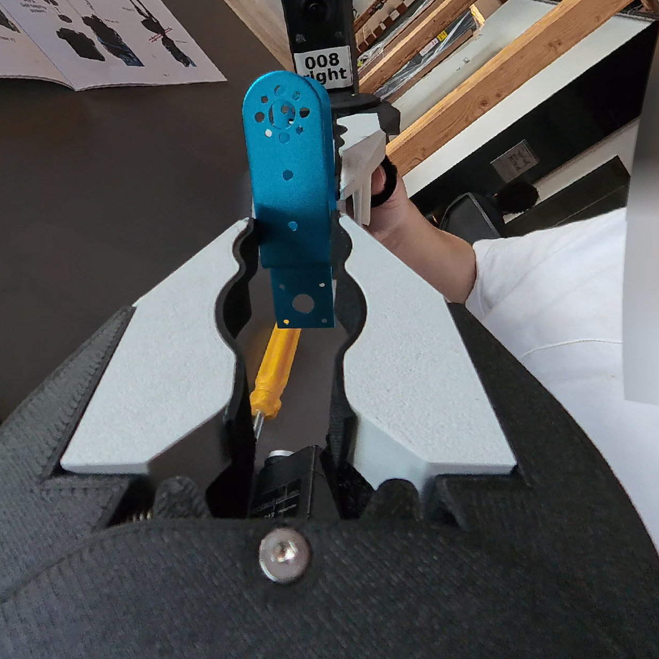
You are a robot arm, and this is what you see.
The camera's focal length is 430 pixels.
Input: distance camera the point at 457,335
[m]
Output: about 0.090 m
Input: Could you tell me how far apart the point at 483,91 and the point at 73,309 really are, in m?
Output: about 2.579 m
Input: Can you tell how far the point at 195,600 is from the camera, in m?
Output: about 0.051 m
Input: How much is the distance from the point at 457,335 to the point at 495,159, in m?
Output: about 5.373 m
